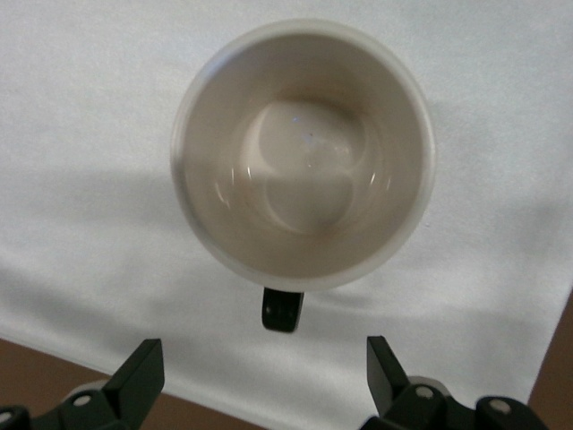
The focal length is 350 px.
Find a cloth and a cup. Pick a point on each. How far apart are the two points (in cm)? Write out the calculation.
Cloth: pixel (106, 269), depth ≈ 22.5 cm
Cup: pixel (303, 152), depth ≈ 20.4 cm
Difference in the image plane ≈ 14.7 cm
Depth difference = 22.5 - 20.4 = 2.1 cm
Distance = √(difference in the image plane² + depth difference²) = √(14.7² + 2.1²) = 14.8 cm
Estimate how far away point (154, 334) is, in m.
0.224
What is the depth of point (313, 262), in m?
0.158
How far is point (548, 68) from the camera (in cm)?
18.3
